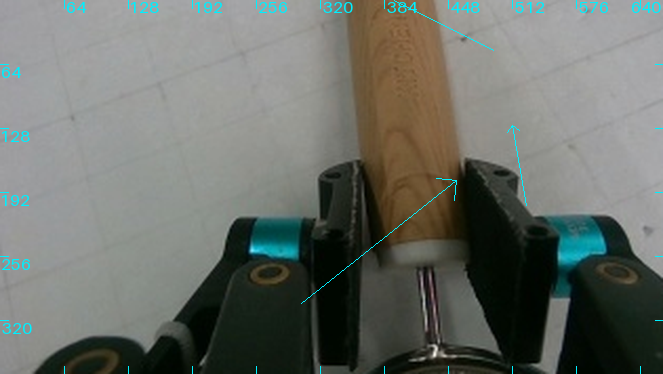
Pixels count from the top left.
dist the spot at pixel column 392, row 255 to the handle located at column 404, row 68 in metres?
0.040 metres
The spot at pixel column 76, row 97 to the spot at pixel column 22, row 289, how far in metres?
0.052 metres
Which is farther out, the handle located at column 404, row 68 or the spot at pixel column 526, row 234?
the handle located at column 404, row 68
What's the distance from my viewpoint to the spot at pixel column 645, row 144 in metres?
0.114 metres
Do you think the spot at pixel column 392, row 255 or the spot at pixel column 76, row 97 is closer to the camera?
the spot at pixel column 392, row 255
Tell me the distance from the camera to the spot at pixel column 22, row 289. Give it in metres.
0.116 metres
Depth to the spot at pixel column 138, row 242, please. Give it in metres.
0.118 metres
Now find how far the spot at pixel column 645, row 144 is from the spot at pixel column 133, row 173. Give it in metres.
0.135 metres
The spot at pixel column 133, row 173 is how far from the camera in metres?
0.123 metres
